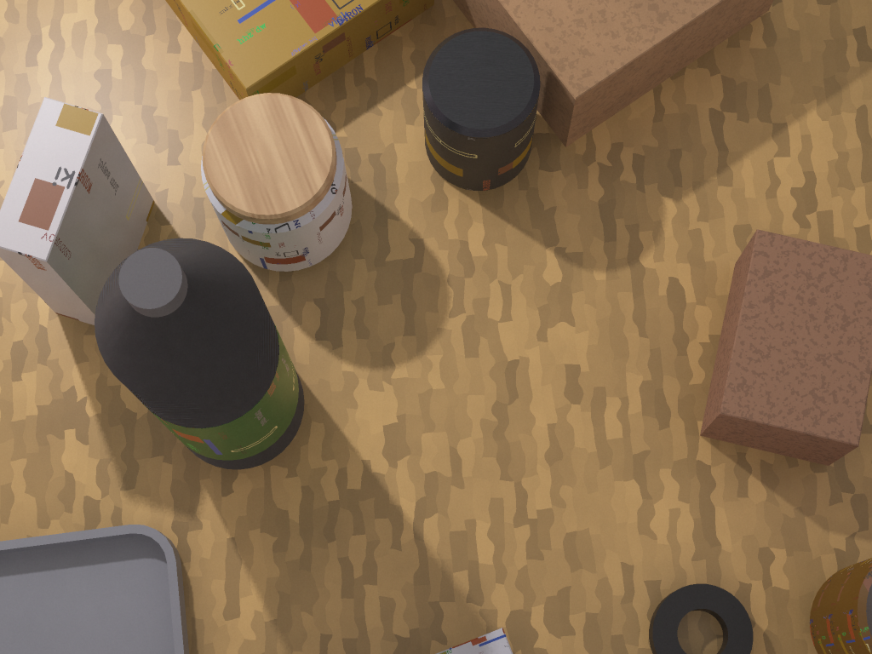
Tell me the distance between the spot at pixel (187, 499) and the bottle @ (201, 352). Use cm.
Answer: 26.7 centimetres
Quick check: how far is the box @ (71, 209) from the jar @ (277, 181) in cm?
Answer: 12.6 centimetres
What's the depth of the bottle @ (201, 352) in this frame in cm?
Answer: 77.6 centimetres
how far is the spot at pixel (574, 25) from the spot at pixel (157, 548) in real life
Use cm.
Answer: 43.3 centimetres
